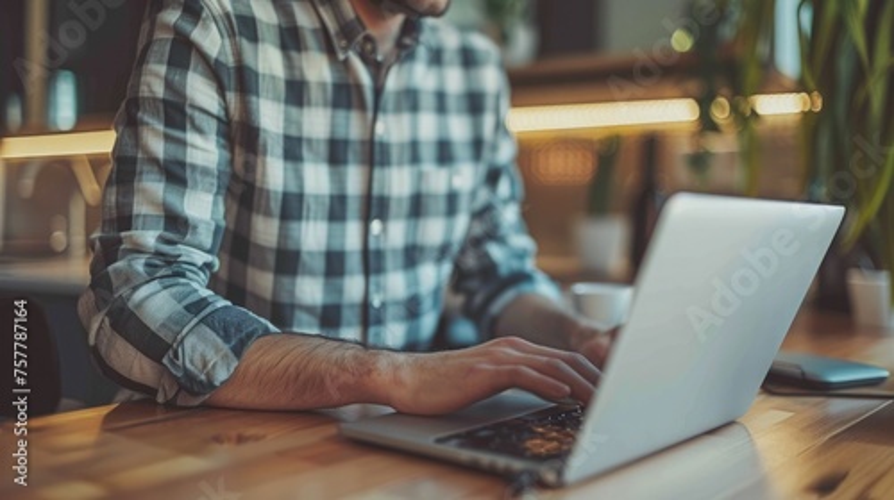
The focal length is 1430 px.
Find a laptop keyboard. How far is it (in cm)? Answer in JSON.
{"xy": [524, 434], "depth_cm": 117.7}
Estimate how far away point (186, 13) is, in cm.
154.4
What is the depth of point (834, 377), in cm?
145.1
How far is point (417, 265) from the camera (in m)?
1.858
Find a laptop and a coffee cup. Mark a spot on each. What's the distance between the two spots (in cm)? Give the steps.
Laptop: pixel (655, 354), depth: about 108.0 cm
Coffee cup: pixel (601, 302), depth: about 188.2 cm
Offset in the image plane: about 4.7 cm
Depth offset = 188.2 - 108.0 = 80.2 cm
Straight-line distance = sqrt(offset in the image plane^2 + depth offset^2) = sqrt(4.7^2 + 80.2^2) = 80.3 cm
